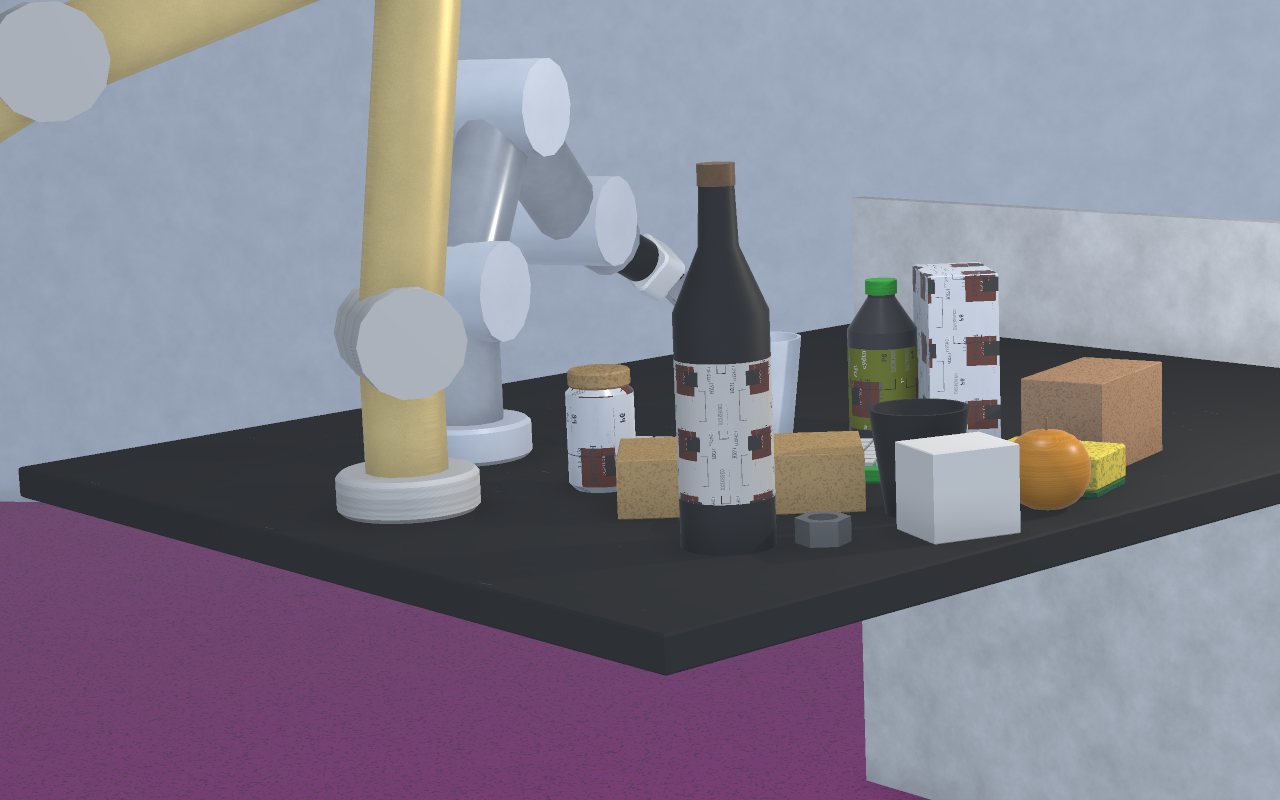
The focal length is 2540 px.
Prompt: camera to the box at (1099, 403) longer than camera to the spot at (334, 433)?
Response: No

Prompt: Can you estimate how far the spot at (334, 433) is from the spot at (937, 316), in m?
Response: 0.6 m

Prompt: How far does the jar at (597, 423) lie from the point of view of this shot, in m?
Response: 2.2 m

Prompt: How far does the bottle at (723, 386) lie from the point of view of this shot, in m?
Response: 1.9 m

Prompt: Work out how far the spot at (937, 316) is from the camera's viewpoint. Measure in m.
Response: 2.3 m

